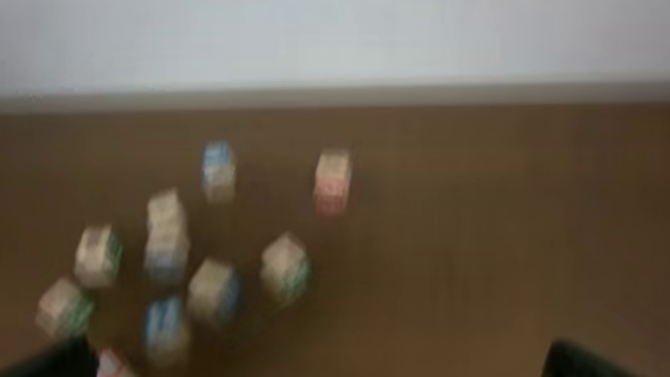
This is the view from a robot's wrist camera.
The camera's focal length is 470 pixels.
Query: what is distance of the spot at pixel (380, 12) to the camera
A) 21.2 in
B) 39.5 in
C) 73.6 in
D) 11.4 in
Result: A
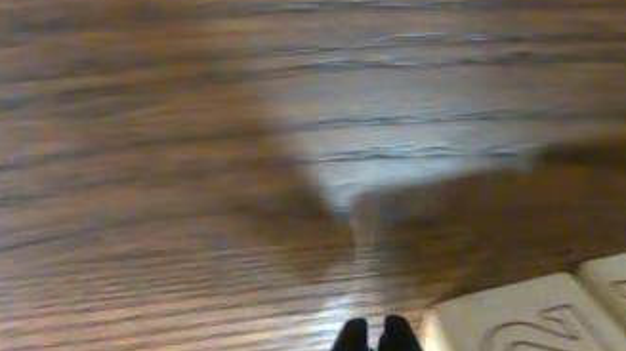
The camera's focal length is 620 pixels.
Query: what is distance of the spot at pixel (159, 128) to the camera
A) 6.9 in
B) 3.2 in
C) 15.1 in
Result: B
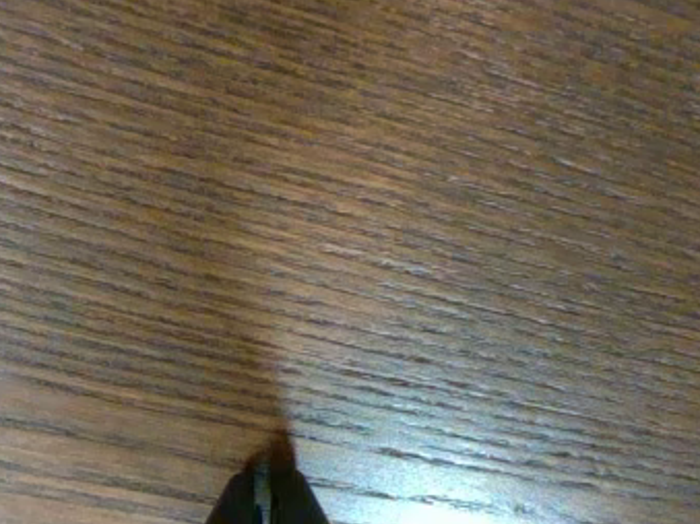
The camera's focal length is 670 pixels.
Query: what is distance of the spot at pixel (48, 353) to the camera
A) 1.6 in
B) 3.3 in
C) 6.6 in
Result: B
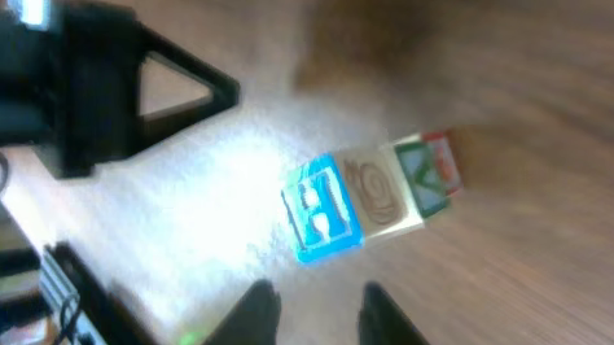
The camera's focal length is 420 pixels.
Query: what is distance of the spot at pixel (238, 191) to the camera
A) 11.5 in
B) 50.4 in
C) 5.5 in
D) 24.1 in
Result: A
